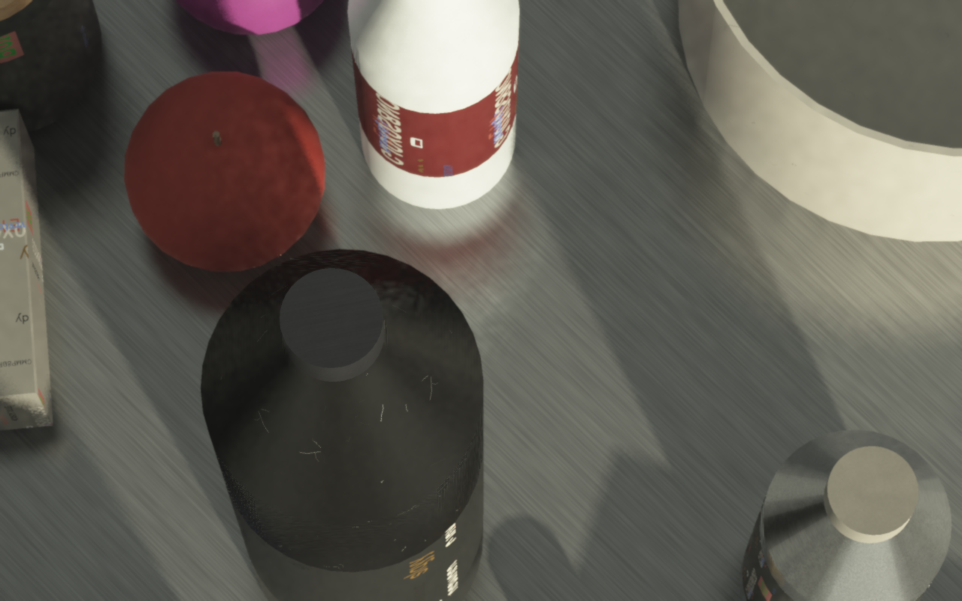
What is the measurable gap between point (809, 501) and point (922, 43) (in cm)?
25.6

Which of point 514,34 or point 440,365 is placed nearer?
point 440,365

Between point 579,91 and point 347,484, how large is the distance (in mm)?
336

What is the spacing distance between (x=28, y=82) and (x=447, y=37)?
191 millimetres

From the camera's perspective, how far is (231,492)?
111.5 centimetres

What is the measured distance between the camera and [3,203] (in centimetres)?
128.1

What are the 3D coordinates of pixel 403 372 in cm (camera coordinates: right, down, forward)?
(-2.3, 2.2, 103.1)

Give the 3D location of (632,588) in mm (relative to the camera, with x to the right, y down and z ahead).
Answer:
(57, 108, 1292)

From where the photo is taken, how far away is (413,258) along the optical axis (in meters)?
1.327

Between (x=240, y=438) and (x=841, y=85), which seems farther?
(x=841, y=85)

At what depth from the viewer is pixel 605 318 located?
51.97 inches

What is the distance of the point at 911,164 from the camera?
4.049 ft

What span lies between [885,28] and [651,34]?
91mm

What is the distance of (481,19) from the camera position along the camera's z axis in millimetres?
1179

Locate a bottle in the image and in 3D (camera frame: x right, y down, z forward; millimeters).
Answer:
[350, 430], at (-39, 39, 1031)

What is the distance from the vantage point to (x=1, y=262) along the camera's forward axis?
127.5cm

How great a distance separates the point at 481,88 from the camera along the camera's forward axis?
3.973 feet

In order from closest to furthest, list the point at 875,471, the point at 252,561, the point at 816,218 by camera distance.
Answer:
the point at 875,471 → the point at 252,561 → the point at 816,218
